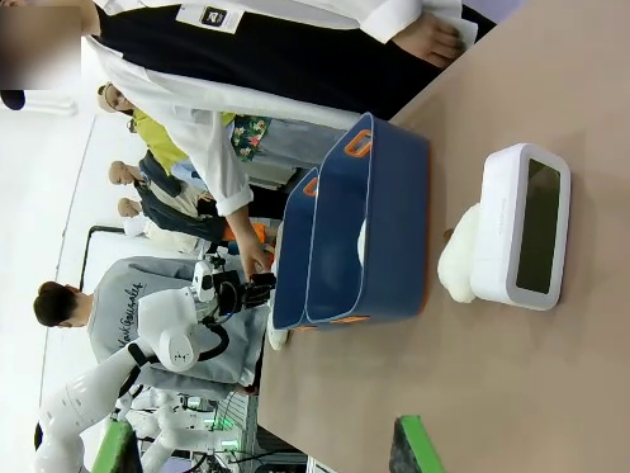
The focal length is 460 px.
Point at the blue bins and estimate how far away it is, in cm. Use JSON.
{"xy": [337, 242], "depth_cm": 73.7}
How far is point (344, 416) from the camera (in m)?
0.753
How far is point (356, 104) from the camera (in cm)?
78.9
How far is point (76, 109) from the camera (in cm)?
474.0
